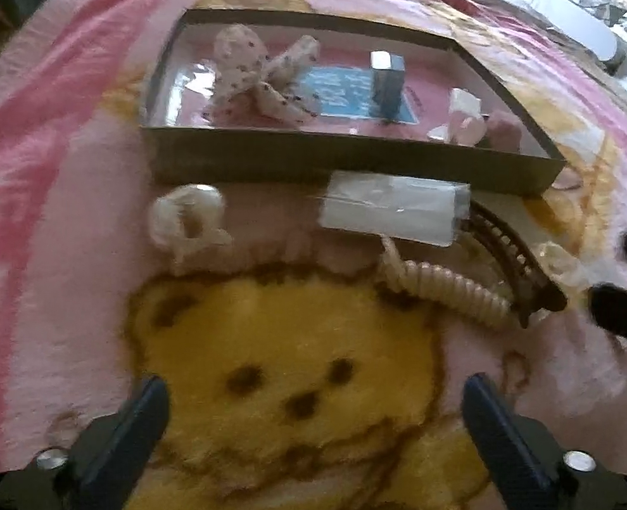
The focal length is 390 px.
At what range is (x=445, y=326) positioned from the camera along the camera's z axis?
182mm

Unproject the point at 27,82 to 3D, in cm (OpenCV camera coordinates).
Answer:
(-27.2, -17.0, 27.2)

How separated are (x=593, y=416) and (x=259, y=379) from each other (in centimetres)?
19.0

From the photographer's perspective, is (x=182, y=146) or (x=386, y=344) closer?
(x=386, y=344)

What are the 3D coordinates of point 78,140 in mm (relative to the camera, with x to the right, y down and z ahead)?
(-165, -83, 231)

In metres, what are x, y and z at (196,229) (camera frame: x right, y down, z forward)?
(-0.052, -0.012, 0.169)

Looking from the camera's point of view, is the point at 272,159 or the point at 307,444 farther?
the point at 272,159

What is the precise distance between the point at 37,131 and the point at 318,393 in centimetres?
27.7

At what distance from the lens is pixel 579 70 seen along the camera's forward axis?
633 mm

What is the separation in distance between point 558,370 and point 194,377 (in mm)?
189

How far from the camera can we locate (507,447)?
3.05 inches

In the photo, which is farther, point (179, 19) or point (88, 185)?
point (179, 19)

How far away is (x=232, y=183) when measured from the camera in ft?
0.73

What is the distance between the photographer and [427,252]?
21.2 centimetres

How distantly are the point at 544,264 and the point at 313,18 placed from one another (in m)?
0.32

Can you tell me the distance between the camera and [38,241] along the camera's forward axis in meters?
0.17

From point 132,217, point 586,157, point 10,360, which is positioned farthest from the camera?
point 586,157

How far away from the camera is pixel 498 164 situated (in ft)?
0.80

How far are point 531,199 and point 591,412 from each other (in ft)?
0.57

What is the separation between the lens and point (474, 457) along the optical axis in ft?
0.48

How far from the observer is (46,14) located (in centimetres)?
31.2

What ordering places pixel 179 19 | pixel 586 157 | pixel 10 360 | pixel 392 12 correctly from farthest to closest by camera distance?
pixel 392 12 → pixel 586 157 → pixel 179 19 → pixel 10 360

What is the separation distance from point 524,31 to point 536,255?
788mm
